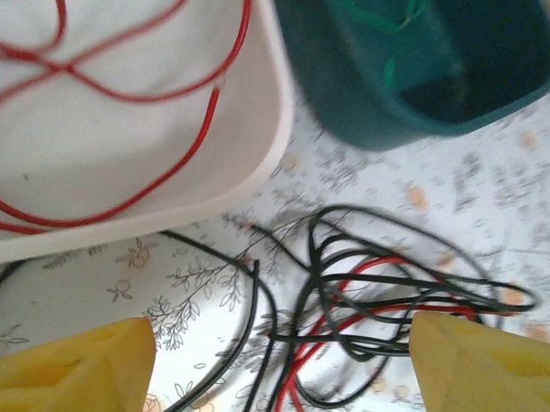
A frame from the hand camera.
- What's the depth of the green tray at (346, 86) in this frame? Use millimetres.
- The camera is 169 millimetres from the green tray at (346, 86).
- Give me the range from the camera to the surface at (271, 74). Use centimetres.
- That's 13.7 centimetres.
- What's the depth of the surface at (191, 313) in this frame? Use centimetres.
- 17.1 centimetres, roughly.
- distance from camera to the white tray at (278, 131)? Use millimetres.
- Estimated at 131 millimetres.
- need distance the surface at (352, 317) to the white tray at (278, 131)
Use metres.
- Looks like 0.122 metres.
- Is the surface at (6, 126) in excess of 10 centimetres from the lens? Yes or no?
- yes
